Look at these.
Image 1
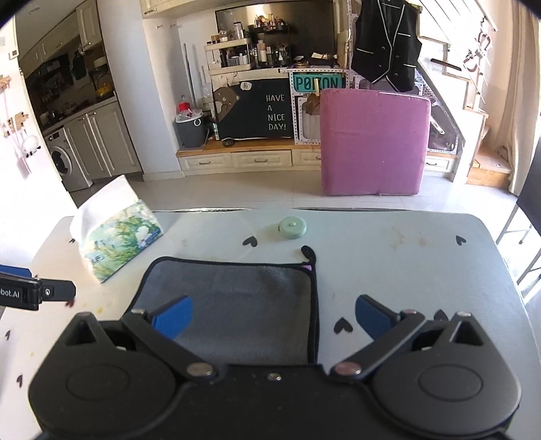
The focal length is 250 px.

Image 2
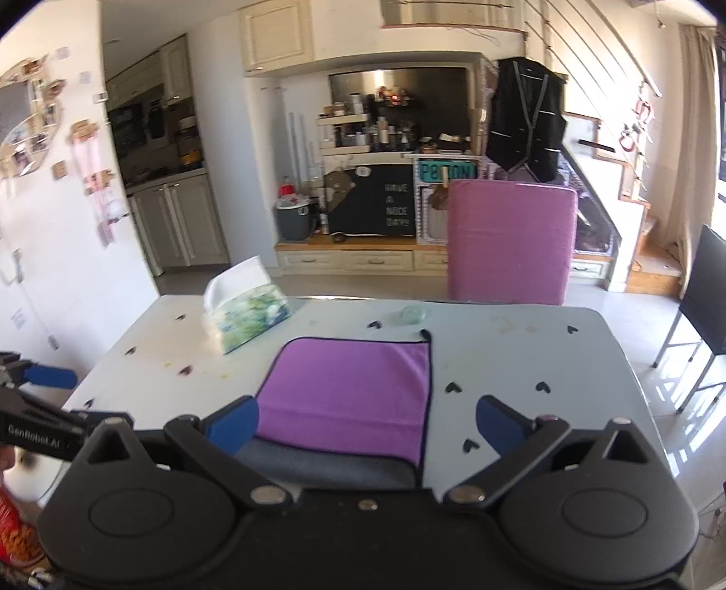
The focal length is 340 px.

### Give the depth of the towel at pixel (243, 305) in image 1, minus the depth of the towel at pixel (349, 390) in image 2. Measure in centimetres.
-19.7 centimeters

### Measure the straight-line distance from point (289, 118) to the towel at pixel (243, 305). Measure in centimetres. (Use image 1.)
170.4 centimeters

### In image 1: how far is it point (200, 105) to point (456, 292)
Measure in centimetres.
237.8 centimeters

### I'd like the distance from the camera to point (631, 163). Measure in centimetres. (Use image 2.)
149.4 centimeters

